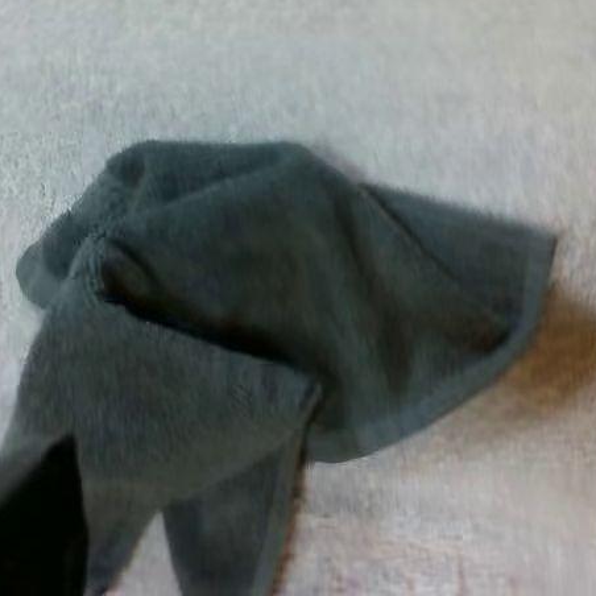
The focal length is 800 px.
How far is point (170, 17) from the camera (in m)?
0.404
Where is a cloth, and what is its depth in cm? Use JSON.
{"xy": [255, 309], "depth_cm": 34.5}
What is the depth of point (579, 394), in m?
0.335
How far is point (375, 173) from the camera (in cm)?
36.9
